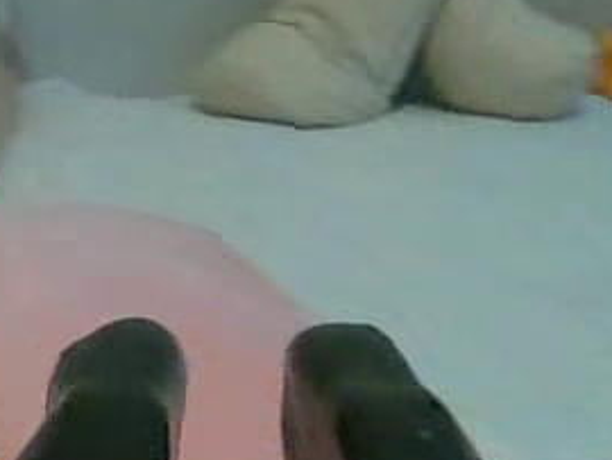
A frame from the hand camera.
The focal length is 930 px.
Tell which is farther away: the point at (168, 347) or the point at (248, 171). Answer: the point at (248, 171)
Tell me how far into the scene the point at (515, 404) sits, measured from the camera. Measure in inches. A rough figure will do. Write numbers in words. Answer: twenty-one inches
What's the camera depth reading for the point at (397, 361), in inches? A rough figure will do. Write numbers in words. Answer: four inches
